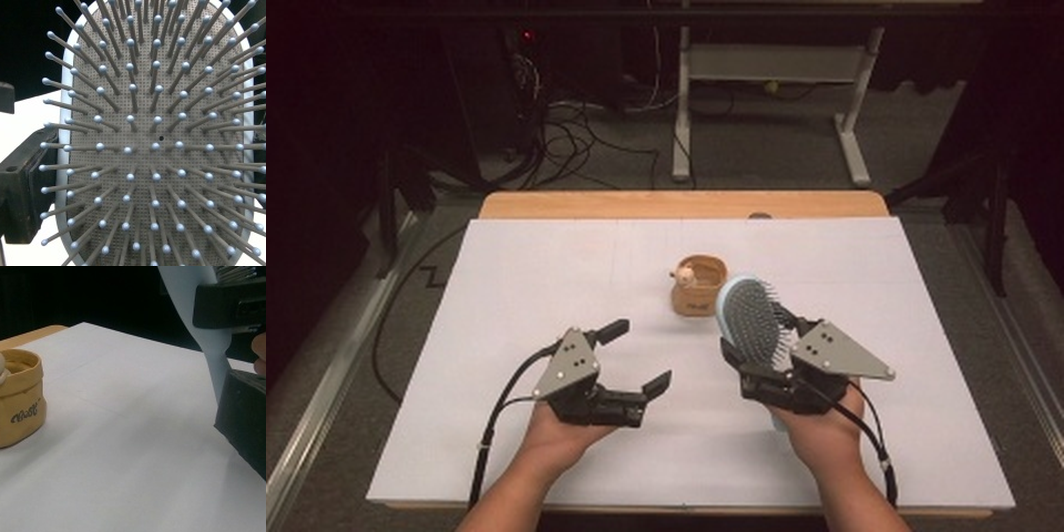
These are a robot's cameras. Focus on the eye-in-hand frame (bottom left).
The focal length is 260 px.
(1) am i right that the spot at (8, 281) is further from camera than the brush at pixel (184, 288)
Answer yes or no.
Solution: Yes
(2) Compare the spot at (56, 459) with the spot at (107, 331): which one is closer to the camera? Reply in plain English.
Solution: the spot at (56, 459)
(3) Of the spot at (58, 411) and the spot at (202, 489), which has the smaller depth? Reply in plain English.
Solution: The nearer one is the spot at (202, 489).
(4) i need the depth for the spot at (252, 500)
Roughly is fine. Reply in plain English.
Solution: It's roughly 24cm from the lens.
(5) Depth estimate for the spot at (203, 381), please. Roughly is fine. Reply in plain English.
Solution: Approximately 43cm.
(6) How far from the brush at pixel (184, 288) is the spot at (56, 459)? Roughly is fine. Reply in plain English.
Solution: Best guess: 18cm.
